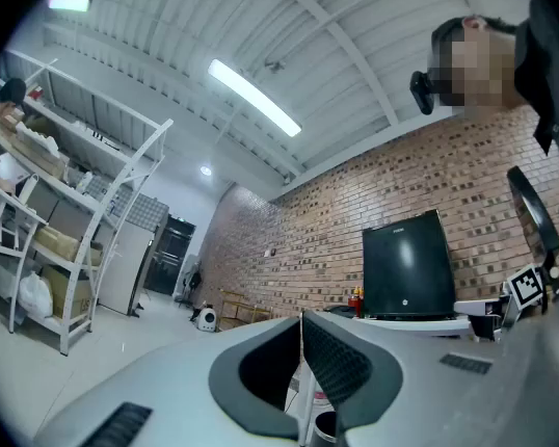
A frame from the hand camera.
How far is the spot at 273,125 from me, looking through this camera?
1) 11.4 ft
2) 3.9 ft
3) 6.7 ft
4) 2.3 ft
-> 3) 6.7 ft
How far is the spot at 329,152 from me, looking through this camera?
1) 14.0 ft
2) 7.2 ft
-> 2) 7.2 ft
How far is the spot at 177,137 from me, looking through this camera?
1) 3.9 ft
2) 6.6 ft
-> 2) 6.6 ft
